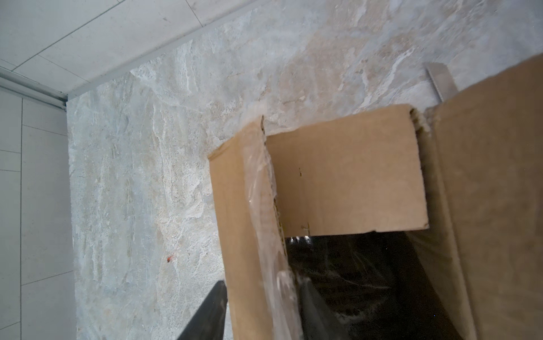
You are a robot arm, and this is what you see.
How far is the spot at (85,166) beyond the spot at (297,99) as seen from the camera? 11.6 cm.
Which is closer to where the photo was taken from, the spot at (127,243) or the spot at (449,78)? The spot at (449,78).
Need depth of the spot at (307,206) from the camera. 11.2 cm.
